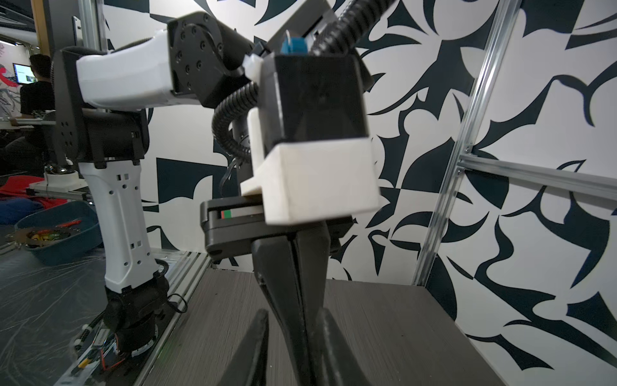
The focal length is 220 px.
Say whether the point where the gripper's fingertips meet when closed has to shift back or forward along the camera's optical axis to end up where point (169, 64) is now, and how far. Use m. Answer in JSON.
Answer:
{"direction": "forward", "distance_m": 0.125}

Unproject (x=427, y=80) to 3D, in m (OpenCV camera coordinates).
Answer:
(0.374, -0.303, 0.607)

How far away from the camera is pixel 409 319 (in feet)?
1.898

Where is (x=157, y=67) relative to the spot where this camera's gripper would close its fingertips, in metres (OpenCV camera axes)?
(-0.144, -0.178, 0.134)

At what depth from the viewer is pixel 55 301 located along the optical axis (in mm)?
485

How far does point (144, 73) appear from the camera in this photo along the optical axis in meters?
0.239

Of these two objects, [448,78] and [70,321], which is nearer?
[70,321]

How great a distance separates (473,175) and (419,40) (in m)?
0.383

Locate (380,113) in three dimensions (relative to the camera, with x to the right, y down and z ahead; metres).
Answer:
(0.248, -0.223, 0.628)

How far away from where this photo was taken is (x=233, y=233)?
12.2cm

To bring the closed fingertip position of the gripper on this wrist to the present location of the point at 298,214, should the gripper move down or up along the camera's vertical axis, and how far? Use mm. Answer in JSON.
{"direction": "up", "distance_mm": 46}

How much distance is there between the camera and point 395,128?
0.641m

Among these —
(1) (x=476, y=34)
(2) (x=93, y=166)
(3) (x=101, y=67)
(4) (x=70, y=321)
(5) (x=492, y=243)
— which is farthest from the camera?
(1) (x=476, y=34)

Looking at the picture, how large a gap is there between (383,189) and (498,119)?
0.327m

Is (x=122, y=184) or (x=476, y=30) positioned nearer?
(x=122, y=184)

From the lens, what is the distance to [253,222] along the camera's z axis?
0.126 m

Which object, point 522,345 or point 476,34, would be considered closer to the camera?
point 522,345

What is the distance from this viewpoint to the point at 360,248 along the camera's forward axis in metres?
0.749

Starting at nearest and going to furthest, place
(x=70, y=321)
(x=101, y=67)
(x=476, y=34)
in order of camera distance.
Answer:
(x=101, y=67) → (x=70, y=321) → (x=476, y=34)

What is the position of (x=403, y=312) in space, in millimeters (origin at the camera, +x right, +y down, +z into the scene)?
(303, 305, 599)

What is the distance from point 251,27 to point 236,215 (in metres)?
0.605

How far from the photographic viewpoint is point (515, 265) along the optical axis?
49.0 centimetres

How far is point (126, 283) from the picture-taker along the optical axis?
35.2 cm

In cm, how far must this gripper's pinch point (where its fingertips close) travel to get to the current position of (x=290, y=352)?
3.4

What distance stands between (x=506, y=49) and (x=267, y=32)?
24.58 inches

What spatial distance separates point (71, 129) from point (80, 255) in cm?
53.4

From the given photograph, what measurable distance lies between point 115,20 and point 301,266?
0.769 m
